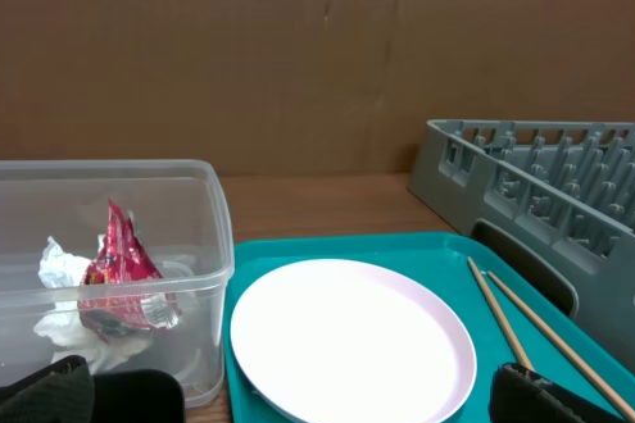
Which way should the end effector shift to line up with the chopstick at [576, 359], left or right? right
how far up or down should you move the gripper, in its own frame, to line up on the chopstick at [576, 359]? down by 16.9 cm
